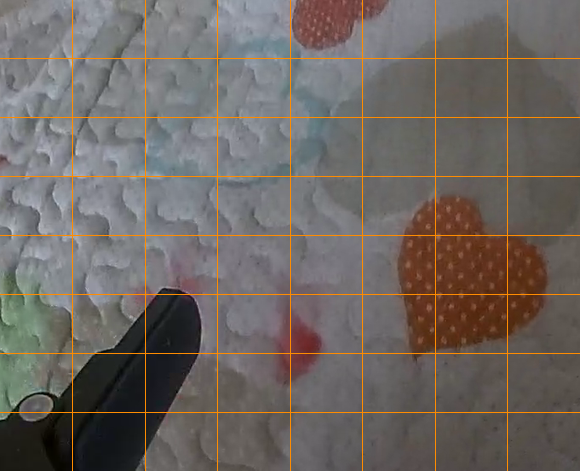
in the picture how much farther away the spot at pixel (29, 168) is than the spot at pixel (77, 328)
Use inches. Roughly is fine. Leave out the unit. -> 2
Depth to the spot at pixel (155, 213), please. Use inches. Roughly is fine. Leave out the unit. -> 9
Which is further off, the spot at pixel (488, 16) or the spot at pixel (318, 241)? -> spot at pixel (488, 16)
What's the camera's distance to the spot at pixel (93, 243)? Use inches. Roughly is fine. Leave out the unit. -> 9
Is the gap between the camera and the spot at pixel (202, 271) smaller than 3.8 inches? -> No
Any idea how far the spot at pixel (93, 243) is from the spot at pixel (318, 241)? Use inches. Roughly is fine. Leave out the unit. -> 4
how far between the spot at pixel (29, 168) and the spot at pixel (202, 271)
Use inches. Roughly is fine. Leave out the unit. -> 5
